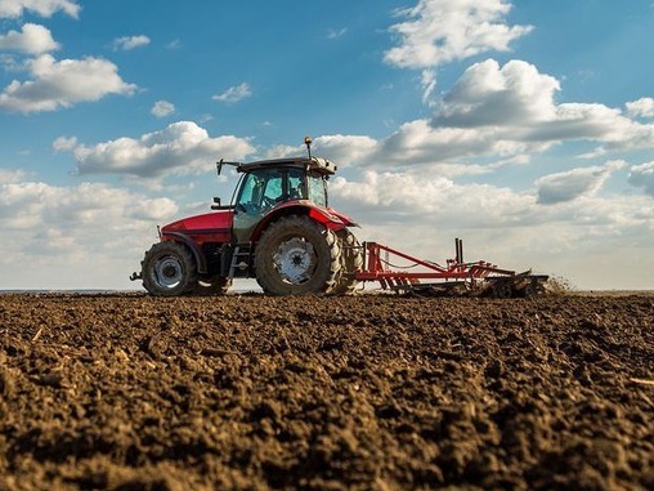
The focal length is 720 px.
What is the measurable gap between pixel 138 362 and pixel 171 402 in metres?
1.12

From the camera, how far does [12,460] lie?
117 inches

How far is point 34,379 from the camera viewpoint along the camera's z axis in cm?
407

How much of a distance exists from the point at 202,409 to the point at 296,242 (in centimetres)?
828

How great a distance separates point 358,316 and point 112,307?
315cm

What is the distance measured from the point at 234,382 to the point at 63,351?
1752 millimetres

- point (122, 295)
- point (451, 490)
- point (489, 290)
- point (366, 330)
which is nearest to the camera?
point (451, 490)

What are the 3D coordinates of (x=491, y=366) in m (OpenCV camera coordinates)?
(1.06, 0.78, 4.65)

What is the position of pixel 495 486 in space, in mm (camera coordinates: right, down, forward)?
(619, 888, 2660)

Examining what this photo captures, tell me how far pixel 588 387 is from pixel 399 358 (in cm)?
131

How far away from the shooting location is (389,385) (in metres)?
4.04

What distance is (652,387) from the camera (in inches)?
168

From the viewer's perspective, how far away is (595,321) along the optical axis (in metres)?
7.07

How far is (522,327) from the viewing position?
22.2 ft

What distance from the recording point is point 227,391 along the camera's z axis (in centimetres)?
381

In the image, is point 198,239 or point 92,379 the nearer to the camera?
point 92,379

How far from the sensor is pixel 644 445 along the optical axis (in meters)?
3.05

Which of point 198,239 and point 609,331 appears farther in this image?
point 198,239

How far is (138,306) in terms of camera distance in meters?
8.68

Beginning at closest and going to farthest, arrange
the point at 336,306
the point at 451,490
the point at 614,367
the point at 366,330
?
the point at 451,490, the point at 614,367, the point at 366,330, the point at 336,306

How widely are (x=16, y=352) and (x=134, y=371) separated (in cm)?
125

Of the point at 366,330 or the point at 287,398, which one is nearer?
the point at 287,398

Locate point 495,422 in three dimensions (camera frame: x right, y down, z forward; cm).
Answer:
(78, 82, 336)
